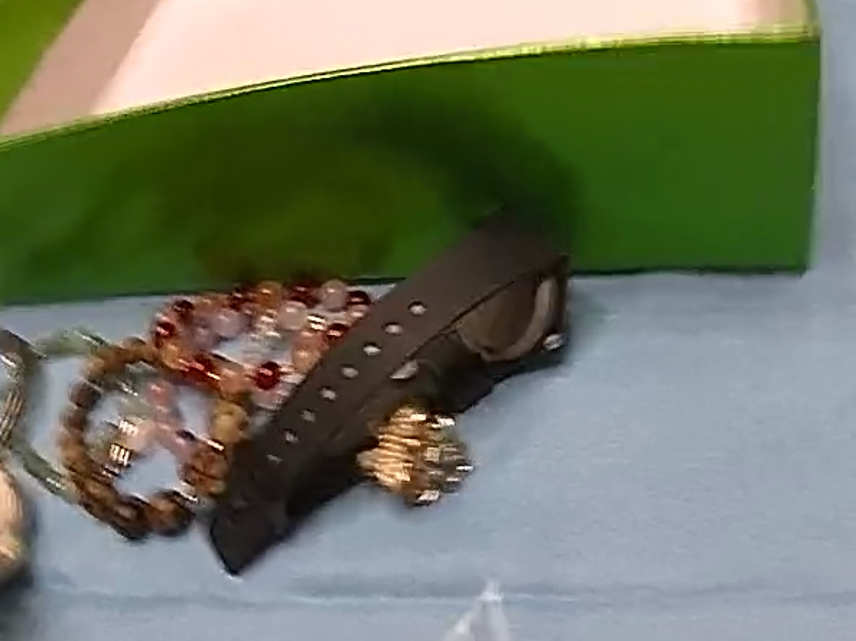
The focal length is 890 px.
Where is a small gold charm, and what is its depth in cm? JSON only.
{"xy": [419, 459], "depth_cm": 20.3}
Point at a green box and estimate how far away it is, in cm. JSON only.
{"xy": [306, 42], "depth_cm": 33.0}
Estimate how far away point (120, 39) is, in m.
0.375
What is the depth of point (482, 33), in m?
0.296
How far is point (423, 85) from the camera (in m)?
0.183
